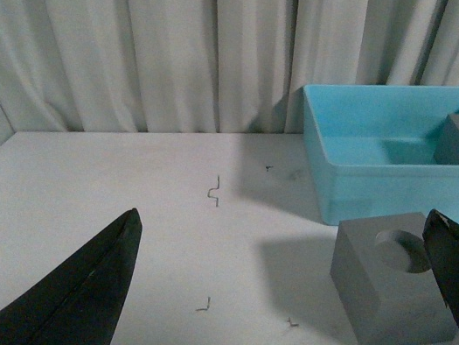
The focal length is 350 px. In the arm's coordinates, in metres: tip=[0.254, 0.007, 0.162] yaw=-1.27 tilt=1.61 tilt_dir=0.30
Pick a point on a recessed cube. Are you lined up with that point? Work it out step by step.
Recessed cube: at (392, 300)
Spot straight below the gripper: below the image
Offset right in the image ≈ 0.113 m
Offset up in the image ≈ 0.104 m
Image right, in the arm's axes = (cos(yaw), sin(yaw)) = (cos(-1.27), sin(-1.27)) = (0.296, -0.955)
Image up, in the arm's axes = (-sin(yaw), cos(yaw)) = (0.955, 0.296)
Move = offset right · image right + offset up · image up = 0.113 · (0.296, -0.955) + 0.104 · (0.955, 0.296) = (0.133, -0.077) m
Goal = tip + move = (0.254, 0.007) + (0.133, -0.077) = (0.387, -0.070) m
Length of the move = √(0.133² + (-0.077)²) = 0.154 m
Lined up (within 0.02 m)? 0.154 ≥ 0.02, so no
